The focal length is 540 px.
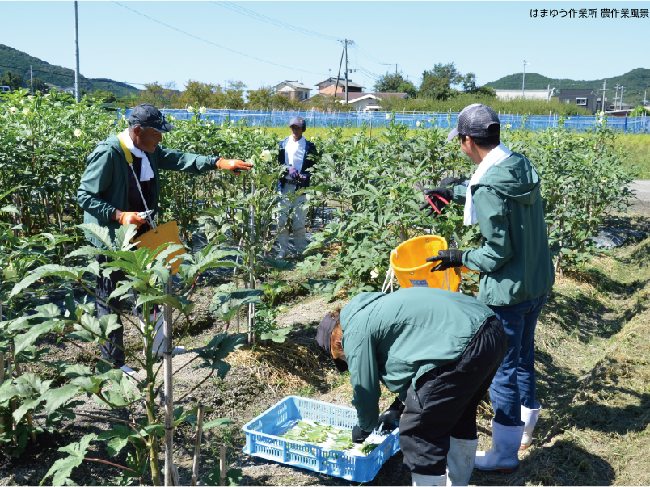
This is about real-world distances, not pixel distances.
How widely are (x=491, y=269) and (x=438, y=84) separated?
61221mm

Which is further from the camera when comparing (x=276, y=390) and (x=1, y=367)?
(x=276, y=390)

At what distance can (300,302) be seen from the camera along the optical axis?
180 inches

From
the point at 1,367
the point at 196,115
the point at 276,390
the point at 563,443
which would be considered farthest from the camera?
the point at 196,115

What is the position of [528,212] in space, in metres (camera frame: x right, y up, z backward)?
(0.90, 0.14, -2.36)

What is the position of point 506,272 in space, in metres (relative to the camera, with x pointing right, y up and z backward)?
(0.81, -0.13, -2.39)

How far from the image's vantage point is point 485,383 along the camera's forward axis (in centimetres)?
212

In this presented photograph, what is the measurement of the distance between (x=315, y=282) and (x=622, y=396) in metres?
2.09

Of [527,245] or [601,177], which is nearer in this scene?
[527,245]

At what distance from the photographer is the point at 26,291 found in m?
2.37

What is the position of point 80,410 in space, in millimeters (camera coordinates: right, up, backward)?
(-1315, -900, -2884)

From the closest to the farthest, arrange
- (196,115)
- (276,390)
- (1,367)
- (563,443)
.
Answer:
(1,367) → (563,443) → (276,390) → (196,115)

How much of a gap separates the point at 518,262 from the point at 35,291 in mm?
2085

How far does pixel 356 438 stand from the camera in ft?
8.67

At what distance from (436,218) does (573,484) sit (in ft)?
5.81

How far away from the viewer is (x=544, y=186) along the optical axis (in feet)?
17.2

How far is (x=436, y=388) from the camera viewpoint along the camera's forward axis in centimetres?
193

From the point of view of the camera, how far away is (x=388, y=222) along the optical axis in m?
3.80

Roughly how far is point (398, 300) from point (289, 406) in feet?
4.67

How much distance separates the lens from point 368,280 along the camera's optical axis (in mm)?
4033

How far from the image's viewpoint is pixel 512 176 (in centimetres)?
226

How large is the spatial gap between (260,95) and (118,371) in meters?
42.8

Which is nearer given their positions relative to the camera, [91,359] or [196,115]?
[91,359]
